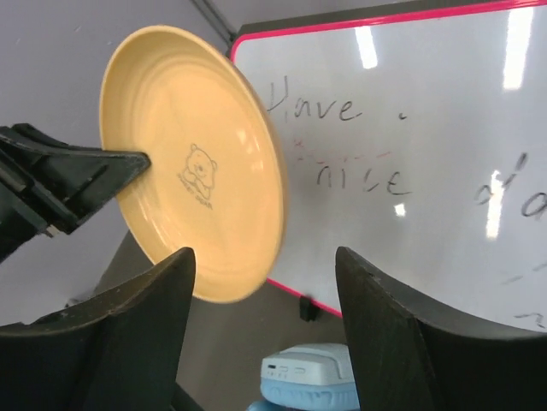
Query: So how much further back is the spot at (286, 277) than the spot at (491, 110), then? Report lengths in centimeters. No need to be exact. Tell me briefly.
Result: Estimated 18 centimetres.
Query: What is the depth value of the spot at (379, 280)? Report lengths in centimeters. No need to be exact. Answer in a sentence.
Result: The camera is 10 centimetres from the spot at (379, 280).
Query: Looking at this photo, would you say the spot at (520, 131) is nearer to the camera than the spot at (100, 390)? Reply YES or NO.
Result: NO
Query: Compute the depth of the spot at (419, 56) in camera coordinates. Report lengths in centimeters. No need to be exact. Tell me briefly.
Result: Roughly 26 centimetres from the viewpoint.
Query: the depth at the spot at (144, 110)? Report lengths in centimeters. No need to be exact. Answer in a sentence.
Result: That's 28 centimetres.
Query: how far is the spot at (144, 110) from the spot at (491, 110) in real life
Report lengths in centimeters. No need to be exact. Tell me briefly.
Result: About 27 centimetres.
